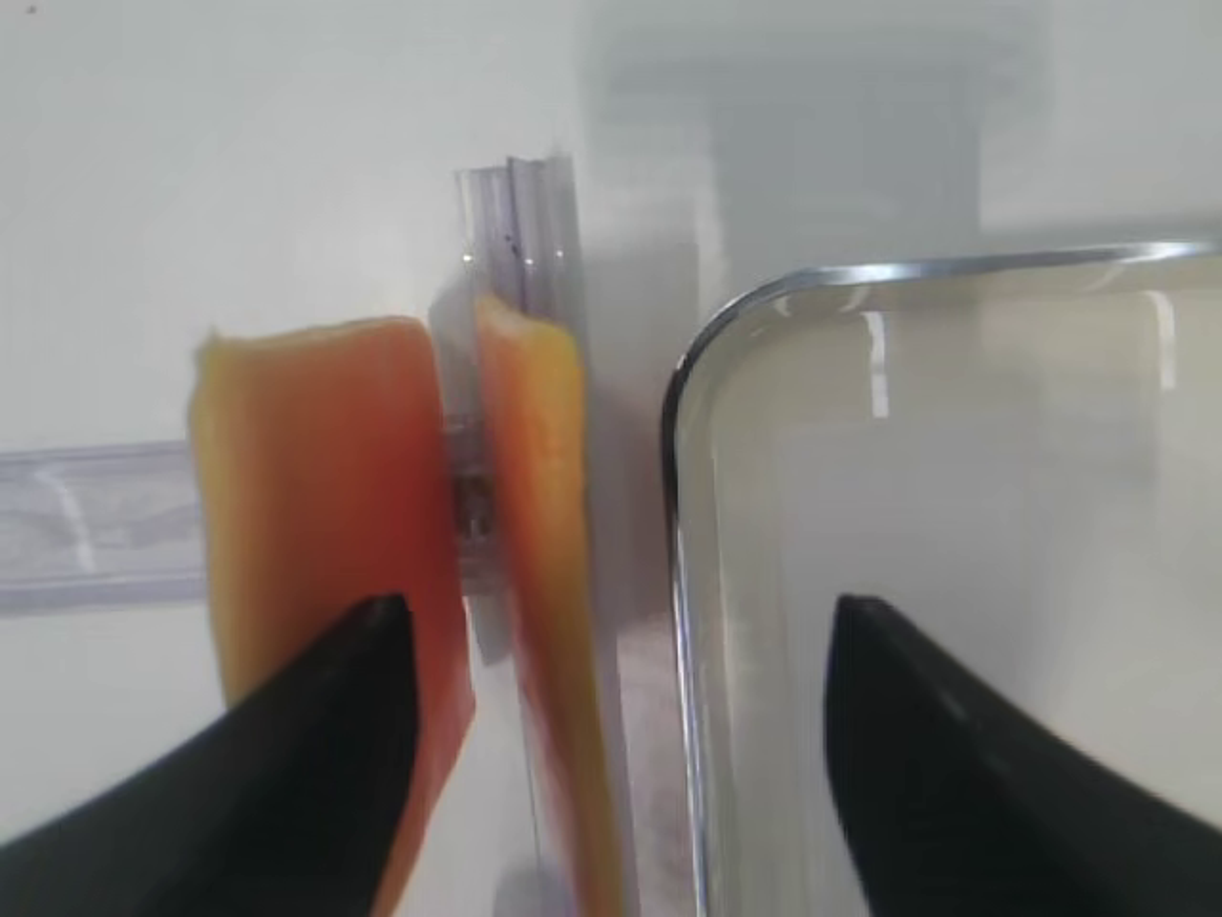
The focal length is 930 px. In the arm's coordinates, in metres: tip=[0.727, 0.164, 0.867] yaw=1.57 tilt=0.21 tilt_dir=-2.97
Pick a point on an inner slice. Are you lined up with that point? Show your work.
Inner slice: pixel (545, 575)
Going straight down, the gripper lands at: (621, 633)
Offset right in the picture: about -0.008 m
Offset up in the picture: about 0.013 m
Picture right, in the arm's axes = (cos(yaw), sin(yaw)) = (cos(1.57), sin(1.57)) = (0.001, 1.000)
Picture up, in the arm's axes = (-sin(yaw), cos(yaw)) = (-1.000, 0.001)
Move = offset right * picture right + offset up * picture up = -0.008 * (0.001, 1.000) + 0.013 * (-1.000, 0.001) = (-0.013, -0.008) m
New position = tip + move = (0.727, 0.164) + (-0.013, -0.008) = (0.714, 0.156) m
Distance to move = sqrt((-0.013)^2 + (-0.008)^2) = 0.015 m
Lined up (within 0.02 m)? 0.015 < 0.02, so yes
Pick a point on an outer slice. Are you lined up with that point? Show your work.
Outer slice: pixel (316, 497)
Going straight down, the gripper lands at: (621, 633)
Offset right in the picture: about -0.037 m
Offset up in the picture: about 0.019 m
Picture right, in the arm's axes = (cos(yaw), sin(yaw)) = (cos(1.57), sin(1.57)) = (0.001, 1.000)
Picture up, in the arm's axes = (-sin(yaw), cos(yaw)) = (-1.000, 0.001)
Move = offset right * picture right + offset up * picture up = -0.037 * (0.001, 1.000) + 0.019 * (-1.000, 0.001) = (-0.019, -0.037) m
New position = tip + move = (0.727, 0.164) + (-0.019, -0.037) = (0.708, 0.127) m
Distance to move = sqrt((-0.019)^2 + (-0.037)^2) = 0.042 m
Lined up (within 0.02 m)? 0.042 >= 0.02, so no
